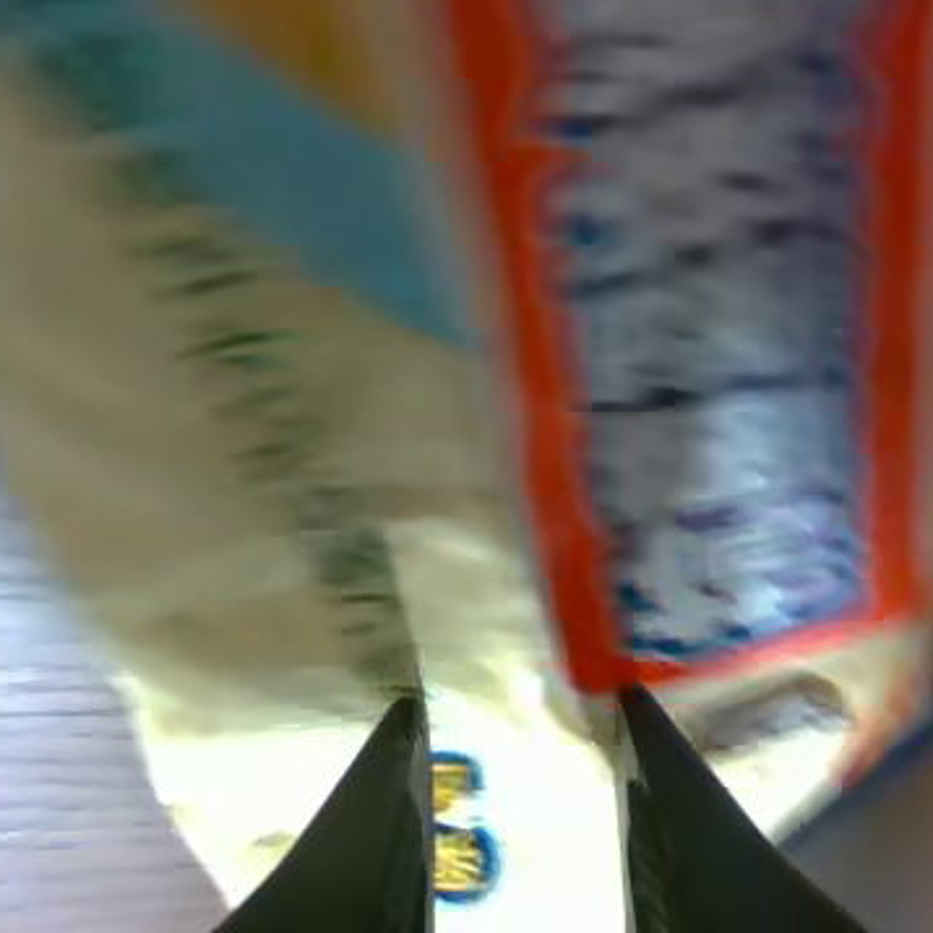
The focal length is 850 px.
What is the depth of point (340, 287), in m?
0.097
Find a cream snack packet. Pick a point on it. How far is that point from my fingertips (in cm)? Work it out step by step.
Where the fingertips would meet: at (498, 771), depth ≈ 9.5 cm
Cream snack packet: at (118, 162), depth ≈ 8.5 cm
Ahead = object depth − fingertip depth = 8.5 − 9.5 = -1.0 cm
Right of the fingertips ≈ -3.8 cm
Down from the fingertips ≈ -6.5 cm
Distance = √(ahead² + right² + down²) = √((-1.0)² + (-3.8)² + (-6.5)²) = 7.6 cm
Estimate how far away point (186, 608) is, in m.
0.108
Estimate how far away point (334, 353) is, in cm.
10.0
